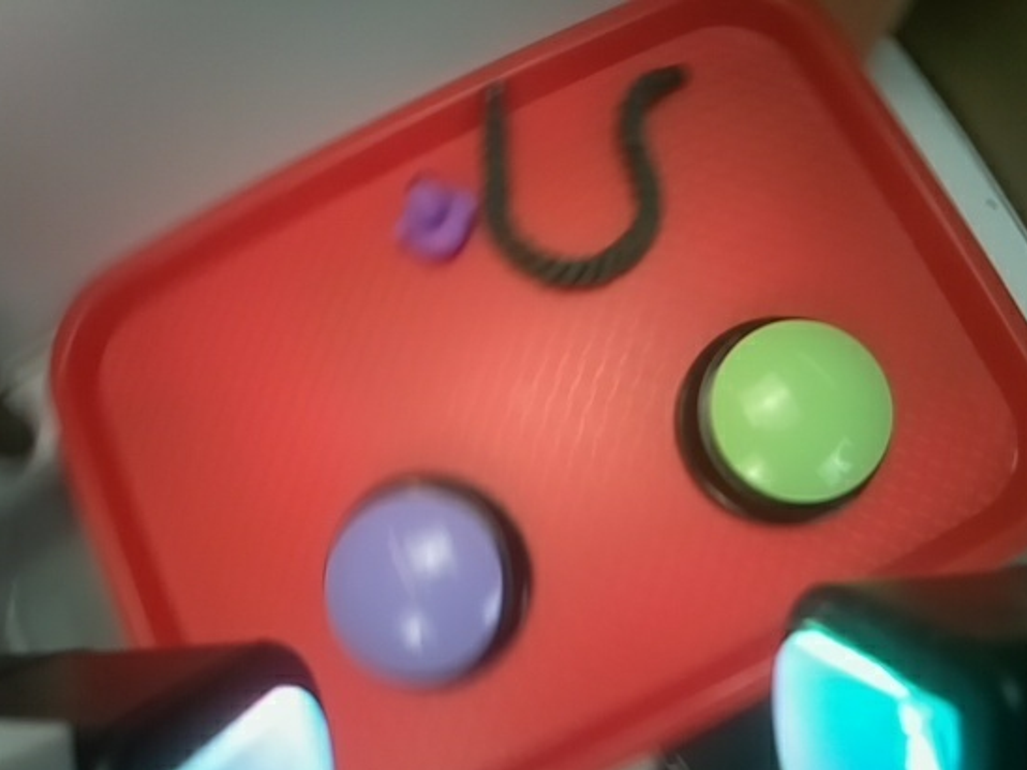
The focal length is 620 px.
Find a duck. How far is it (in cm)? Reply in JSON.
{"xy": [437, 220], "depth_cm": 28.2}
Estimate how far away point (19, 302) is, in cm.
28.5
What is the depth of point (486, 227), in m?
0.29
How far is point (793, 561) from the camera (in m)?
0.26
